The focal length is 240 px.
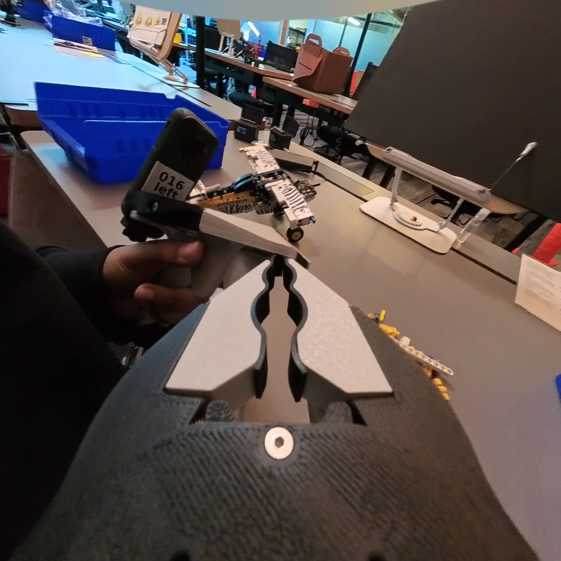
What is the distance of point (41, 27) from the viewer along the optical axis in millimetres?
1473

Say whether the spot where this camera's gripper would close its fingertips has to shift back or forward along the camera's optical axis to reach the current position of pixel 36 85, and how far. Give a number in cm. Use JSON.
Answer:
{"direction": "forward", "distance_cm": 27.1}

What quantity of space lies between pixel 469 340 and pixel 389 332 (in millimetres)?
141

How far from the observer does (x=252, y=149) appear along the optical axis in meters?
0.455

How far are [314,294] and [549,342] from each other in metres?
0.516

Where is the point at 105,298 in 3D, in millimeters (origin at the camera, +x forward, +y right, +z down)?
(191, -142, 15)

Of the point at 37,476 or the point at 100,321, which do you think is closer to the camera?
the point at 37,476

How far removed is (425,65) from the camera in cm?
45.8

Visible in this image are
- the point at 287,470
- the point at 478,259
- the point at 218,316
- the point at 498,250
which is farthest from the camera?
the point at 498,250

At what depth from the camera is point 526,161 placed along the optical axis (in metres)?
0.386

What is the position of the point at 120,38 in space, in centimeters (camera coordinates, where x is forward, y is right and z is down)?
(314.6, -213.4, -323.2)

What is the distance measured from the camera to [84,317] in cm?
18.3

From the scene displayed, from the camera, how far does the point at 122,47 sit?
326.3 centimetres

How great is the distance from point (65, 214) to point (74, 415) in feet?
2.331

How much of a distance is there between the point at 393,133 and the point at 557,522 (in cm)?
59.5

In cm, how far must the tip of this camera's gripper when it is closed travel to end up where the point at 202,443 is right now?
11.5

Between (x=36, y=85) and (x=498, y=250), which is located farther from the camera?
(x=498, y=250)

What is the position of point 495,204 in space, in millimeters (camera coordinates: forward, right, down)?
(417, 380, -134)

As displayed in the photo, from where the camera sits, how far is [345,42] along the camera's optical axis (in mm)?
4956

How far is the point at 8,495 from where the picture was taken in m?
0.122

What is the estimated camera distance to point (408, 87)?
47.5 centimetres

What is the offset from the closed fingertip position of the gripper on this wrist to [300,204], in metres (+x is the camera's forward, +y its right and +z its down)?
(0.166, 0.027, -0.088)

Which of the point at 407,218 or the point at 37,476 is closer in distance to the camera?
the point at 37,476

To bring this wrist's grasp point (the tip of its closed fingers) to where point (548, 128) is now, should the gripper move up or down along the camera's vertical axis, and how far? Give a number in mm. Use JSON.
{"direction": "up", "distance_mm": 225}

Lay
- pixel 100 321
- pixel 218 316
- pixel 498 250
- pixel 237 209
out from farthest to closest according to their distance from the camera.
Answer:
pixel 498 250
pixel 237 209
pixel 100 321
pixel 218 316

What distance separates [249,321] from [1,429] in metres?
0.153

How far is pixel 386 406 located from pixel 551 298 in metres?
0.675
